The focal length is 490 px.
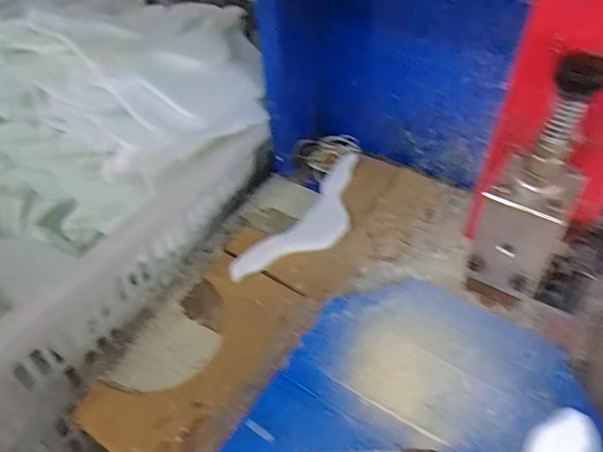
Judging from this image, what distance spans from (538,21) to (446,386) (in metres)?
0.37

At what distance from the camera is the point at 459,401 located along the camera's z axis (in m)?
0.47

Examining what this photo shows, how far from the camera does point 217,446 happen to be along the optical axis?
46.0cm

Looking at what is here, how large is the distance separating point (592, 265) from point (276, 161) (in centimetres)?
49.3

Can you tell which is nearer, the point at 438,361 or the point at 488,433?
the point at 488,433

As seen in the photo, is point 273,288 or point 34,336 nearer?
point 34,336

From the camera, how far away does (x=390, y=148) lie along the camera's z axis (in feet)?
2.23

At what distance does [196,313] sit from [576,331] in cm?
40.8

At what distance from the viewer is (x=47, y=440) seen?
57.5 cm

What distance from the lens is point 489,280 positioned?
25.6cm

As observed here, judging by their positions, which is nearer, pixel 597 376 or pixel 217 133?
pixel 597 376

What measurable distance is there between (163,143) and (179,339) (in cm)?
22.2

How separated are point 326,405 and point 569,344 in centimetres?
26.3

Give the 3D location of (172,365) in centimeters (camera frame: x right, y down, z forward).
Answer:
(-14.1, 15.3, 53.2)

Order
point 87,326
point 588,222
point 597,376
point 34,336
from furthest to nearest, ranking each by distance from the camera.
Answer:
point 87,326 → point 597,376 → point 34,336 → point 588,222

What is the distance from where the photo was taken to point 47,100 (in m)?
0.55

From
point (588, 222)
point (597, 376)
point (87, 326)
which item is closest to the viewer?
point (588, 222)

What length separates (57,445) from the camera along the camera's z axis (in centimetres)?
58.8

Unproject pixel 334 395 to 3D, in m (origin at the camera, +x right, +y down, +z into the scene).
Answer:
(0.032, 0.167, 0.478)

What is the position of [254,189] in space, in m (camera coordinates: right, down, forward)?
(-0.067, -0.052, 0.690)

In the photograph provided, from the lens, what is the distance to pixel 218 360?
1.708ft

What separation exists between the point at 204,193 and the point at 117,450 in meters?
0.30

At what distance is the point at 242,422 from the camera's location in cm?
46.8
